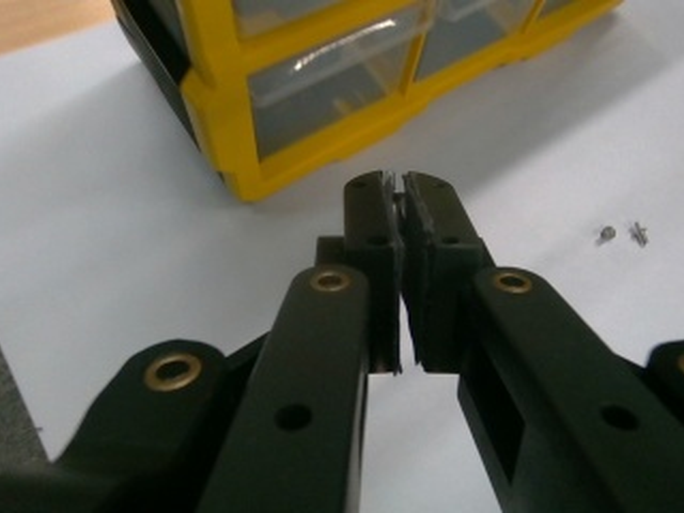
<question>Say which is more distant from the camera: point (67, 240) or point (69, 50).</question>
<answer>point (69, 50)</answer>
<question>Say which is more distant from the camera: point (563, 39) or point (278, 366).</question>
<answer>point (563, 39)</answer>
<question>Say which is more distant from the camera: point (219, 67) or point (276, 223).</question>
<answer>point (276, 223)</answer>
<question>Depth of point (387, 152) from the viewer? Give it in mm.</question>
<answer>334</answer>
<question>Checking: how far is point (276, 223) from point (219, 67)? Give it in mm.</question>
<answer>127</answer>
